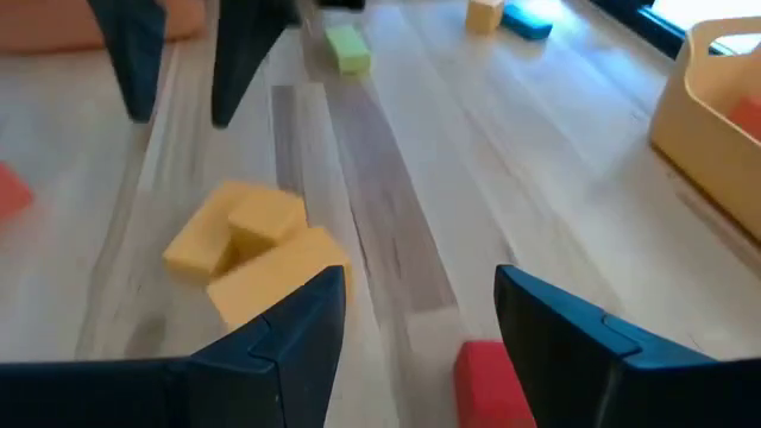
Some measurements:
To reach the red block at (492, 406), how far do I go left or right, up or down, forward or back? -> It needs 2.8 centimeters right, 6.1 centimeters down and 1.4 centimeters forward.
How far does the cube at (268, 219) sit to either side of the jaws? -> Estimate: 7.3 centimeters left.
pointing at the green block at (347, 43): required horizontal and vertical move -> I'd say 5.0 centimeters left and 7.9 centimeters up.
The gripper tips — how far from the small blue block at (532, 27)? -> 39.4 centimeters in a straight line.
Forward distance along the gripper's pointing direction, fingertips to the green block at (347, 43)? -> 29.7 centimeters forward.
How far back from the lens is the cube at (268, 219)? -> Estimated at 19.7 centimeters.
